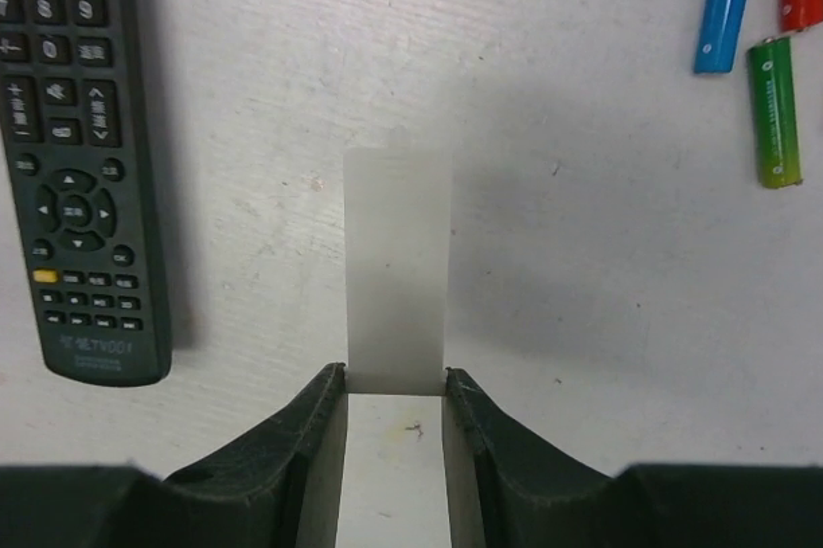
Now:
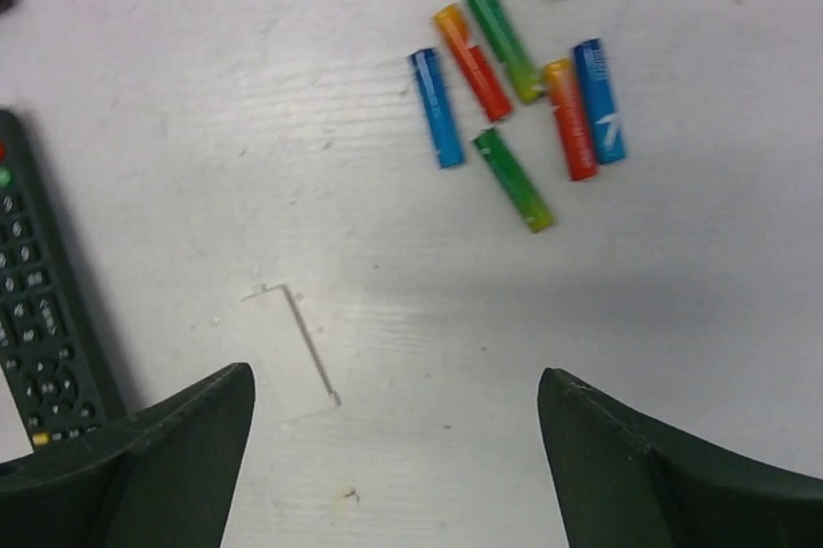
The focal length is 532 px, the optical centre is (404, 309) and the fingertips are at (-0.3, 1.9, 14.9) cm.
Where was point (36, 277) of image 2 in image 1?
[94, 52]
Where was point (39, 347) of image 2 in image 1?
[74, 152]
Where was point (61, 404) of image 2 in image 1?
[86, 238]
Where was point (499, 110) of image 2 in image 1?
[809, 19]
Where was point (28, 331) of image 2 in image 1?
[62, 126]
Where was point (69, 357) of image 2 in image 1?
[115, 178]
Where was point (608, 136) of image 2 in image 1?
out of view
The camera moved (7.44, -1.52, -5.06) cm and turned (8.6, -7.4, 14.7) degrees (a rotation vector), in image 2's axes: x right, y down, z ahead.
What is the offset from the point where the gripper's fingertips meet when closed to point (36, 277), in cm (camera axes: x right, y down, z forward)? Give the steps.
Same point in image 1: (94, 52)
Lens distortion: small
Without the rotation = (94, 52) rotated by (-8.6, 7.4, -14.7) degrees = (153, 224)
Parallax in x = 153 - 36 = 117 px
Pixels from centre = 153 - 404 = -251 px
Depth = (focal length · move right - pixels from centre · move ahead) / parallax = (532 · 7.44 - (-251) · (-5.06)) / 117 = (3958.08 - 1270.06) / 117 = 2688.02 / 117 = 23.0 cm
Right of the camera ≈ -16.1 cm
Down from the camera ≈ -1.4 cm
Offset = (right, down, depth) - fingertips = (-16.1, -1.4, 23.0) - (-0.3, 1.9, 14.9) = (-15.8, -3.3, 8.1) cm
Is that point where the fingertips would close? no
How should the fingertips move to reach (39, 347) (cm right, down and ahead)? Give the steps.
Same point in image 1: (74, 152)
Lens distortion: small
Without the rotation = (74, 152) rotated by (-8.6, 7.4, -14.7) degrees = (151, 314)
Parallax in x = 151 - 39 = 112 px
Pixels from centre = 151 - 404 = -253 px
Depth = (focal length · move right - pixels from centre · move ahead) / parallax = (532 · 7.44 - (-253) · (-5.06)) / 112 = (3958.08 - 1280.18) / 112 = 2677.9 / 112 = 23.9 cm
Right of the camera ≈ -16.6 cm
Down from the camera ≈ 1.7 cm
Offset = (right, down, depth) - fingertips = (-16.6, 1.7, 23.9) - (-0.3, 1.9, 14.9) = (-16.3, -0.2, 9.0) cm
Is that point where the fingertips would close? no
